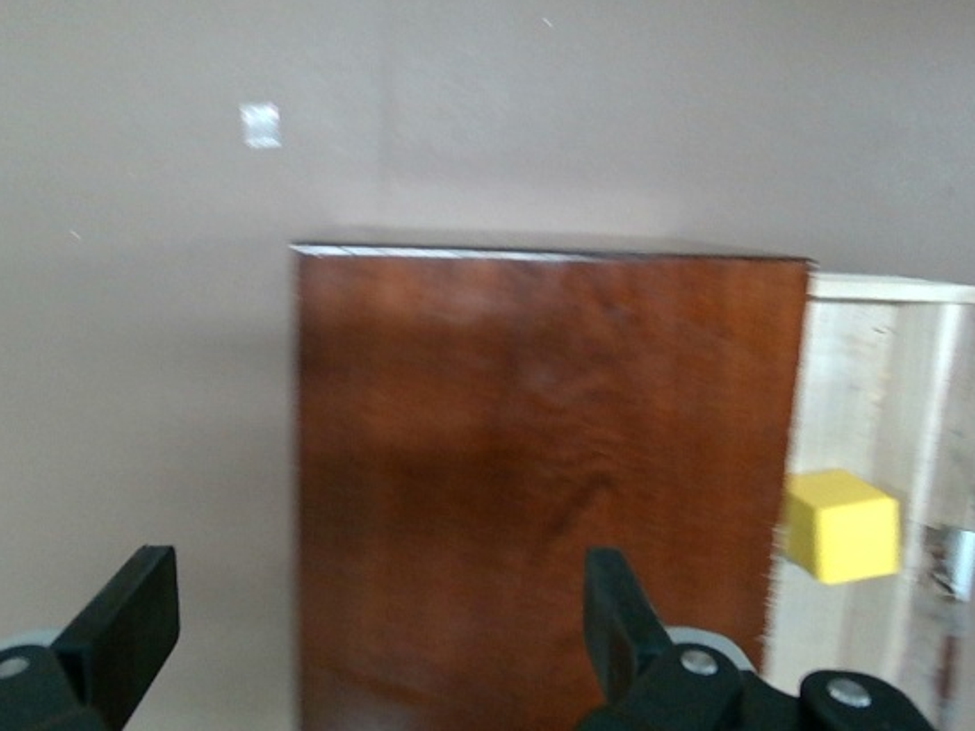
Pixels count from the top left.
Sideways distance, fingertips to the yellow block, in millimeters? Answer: 256 mm right
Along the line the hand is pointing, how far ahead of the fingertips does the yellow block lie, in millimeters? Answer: approximately 235 mm
